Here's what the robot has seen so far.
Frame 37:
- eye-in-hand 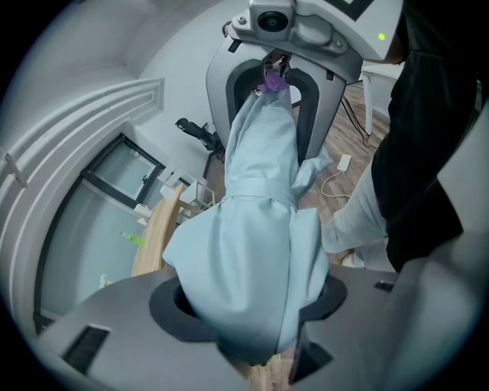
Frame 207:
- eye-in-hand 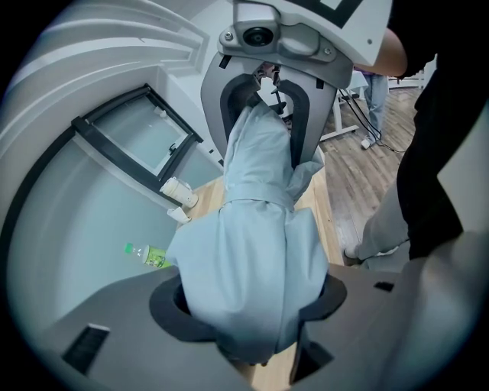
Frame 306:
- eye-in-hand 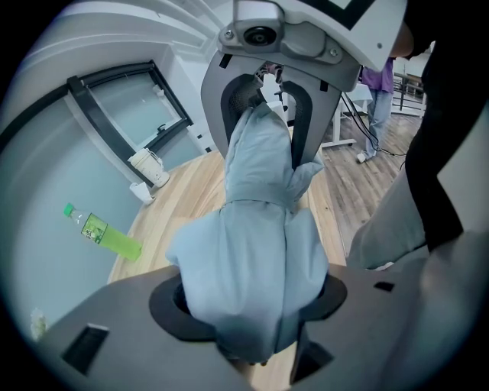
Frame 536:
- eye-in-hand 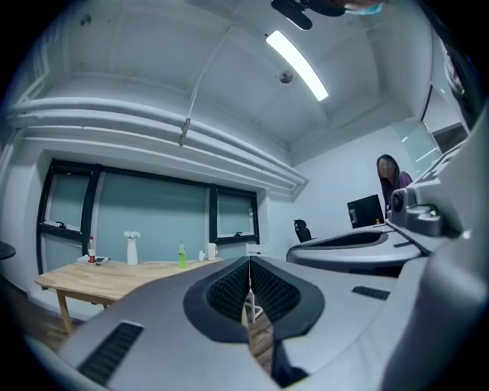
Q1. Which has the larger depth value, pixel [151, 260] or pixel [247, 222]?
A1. Pixel [247, 222]

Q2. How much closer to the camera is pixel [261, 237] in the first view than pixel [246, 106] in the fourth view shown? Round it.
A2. 72 inches

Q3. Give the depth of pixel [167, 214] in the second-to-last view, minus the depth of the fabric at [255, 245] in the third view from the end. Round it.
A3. 9 inches

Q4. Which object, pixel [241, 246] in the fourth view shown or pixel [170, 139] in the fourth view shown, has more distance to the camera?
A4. Pixel [241, 246] in the fourth view shown

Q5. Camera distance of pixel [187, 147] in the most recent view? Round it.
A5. 49 inches

